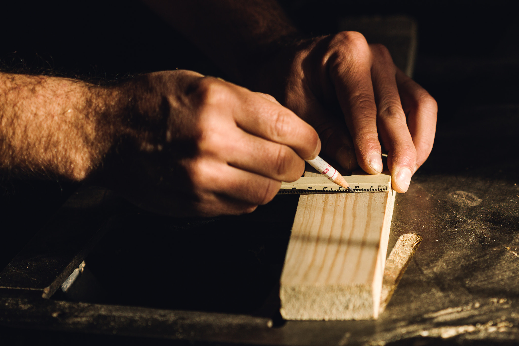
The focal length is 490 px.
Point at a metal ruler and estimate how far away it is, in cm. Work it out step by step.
Position in the image: (334, 188)
Endpoints: (280, 187), (390, 182)
Size in pixels = sqrt((390 - 280)^2 + (187 - 182)^2) = 110 px
Physical size ≈ 7.5 cm
Depth = focal length * physical size / size in pixels = 490 * 7.5 / 110 = 33.4 cm
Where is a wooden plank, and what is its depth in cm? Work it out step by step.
Position in the image: (337, 256)
Endpoints: (313, 318), (376, 177)
Size in pixels = sqrt((376 - 313)^2 + (318 - 177)^2) = 154 px
Physical size ≈ 8.7 cm
Depth = focal length * physical size / size in pixels = 490 * 8.7 / 154 = 27.7 cm
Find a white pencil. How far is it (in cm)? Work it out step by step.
Position in the image: (329, 172)
Endpoints: (305, 160), (354, 192)
Size in pixels = sqrt((354 - 305)^2 + (192 - 160)^2) = 59 px
Physical size ≈ 4.0 cm
Depth = focal length * physical size / size in pixels = 490 * 4.0 / 59 = 33.2 cm
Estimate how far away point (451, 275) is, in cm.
28.5
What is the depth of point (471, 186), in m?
0.370
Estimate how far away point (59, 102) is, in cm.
31.6
